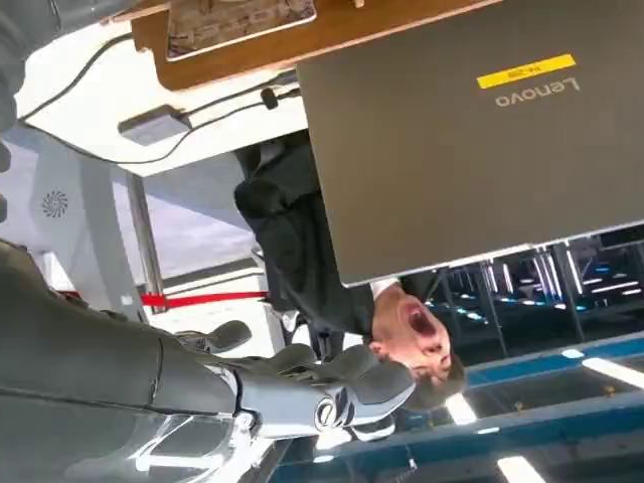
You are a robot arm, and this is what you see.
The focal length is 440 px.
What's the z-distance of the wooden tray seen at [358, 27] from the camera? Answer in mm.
187 mm
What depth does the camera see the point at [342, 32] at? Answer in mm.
188 mm
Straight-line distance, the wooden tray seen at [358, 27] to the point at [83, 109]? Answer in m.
0.357 m
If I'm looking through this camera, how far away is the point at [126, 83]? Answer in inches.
16.1 in
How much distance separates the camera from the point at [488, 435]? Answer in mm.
3593 mm
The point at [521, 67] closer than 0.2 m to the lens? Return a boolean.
False
